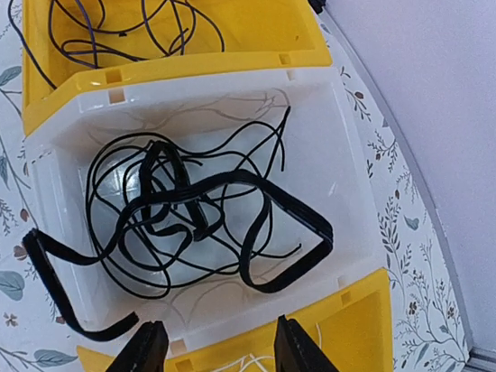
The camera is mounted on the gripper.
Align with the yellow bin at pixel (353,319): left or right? Hmm, right.
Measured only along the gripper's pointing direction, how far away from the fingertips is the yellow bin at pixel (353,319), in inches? About 1.9in along the axis.
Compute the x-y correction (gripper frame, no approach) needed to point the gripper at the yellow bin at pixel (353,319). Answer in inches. It's 3.3in right and 2.5in down in the gripper's frame.
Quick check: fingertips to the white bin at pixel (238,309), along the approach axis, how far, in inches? Approx. 1.3in.
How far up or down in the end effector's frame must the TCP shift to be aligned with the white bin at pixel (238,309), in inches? The gripper's vertical error to the white bin at pixel (238,309), expressed in its own frame, is 1.0in down.
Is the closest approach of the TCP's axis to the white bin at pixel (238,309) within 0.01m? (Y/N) N
